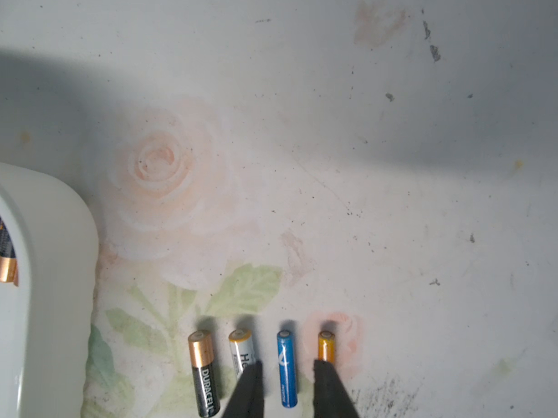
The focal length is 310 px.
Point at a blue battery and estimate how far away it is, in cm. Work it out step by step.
Position in the image: (284, 337)
Edges: (284, 330), (290, 407)
Span in the image = √((290 − 284)² + (407 − 330)²) = 77 px
Actual span ≈ 4.7 cm
Depth = focal length × actual span ÷ span in the image = 310 × 4.7 ÷ 77 = 18.9 cm
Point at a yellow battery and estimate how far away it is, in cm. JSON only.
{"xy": [326, 337], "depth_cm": 18.8}
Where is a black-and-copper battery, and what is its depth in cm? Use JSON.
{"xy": [202, 356], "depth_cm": 18.9}
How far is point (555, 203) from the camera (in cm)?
17.6
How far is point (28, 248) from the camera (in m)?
0.133
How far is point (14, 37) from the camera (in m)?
0.193
